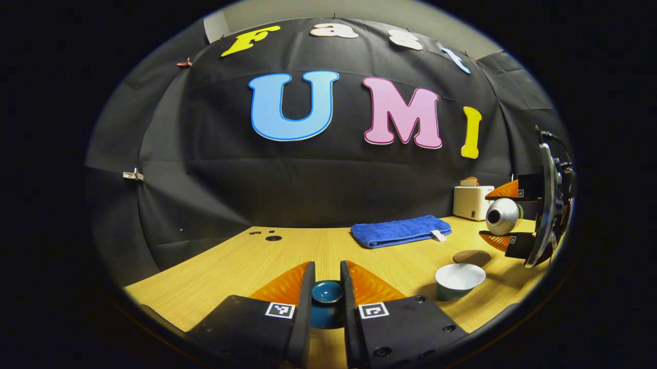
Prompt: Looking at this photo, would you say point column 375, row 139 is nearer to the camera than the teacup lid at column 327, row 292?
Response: nope

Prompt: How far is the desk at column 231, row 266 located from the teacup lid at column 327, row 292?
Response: 28.4 cm

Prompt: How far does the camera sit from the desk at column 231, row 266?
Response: 26.6 cm

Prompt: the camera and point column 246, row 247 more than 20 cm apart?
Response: yep

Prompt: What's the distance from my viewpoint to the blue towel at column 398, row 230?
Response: 46.9 cm

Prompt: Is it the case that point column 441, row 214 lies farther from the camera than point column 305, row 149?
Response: yep

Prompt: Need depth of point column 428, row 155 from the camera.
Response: 58.4 cm

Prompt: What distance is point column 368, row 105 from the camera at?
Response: 51.5 cm

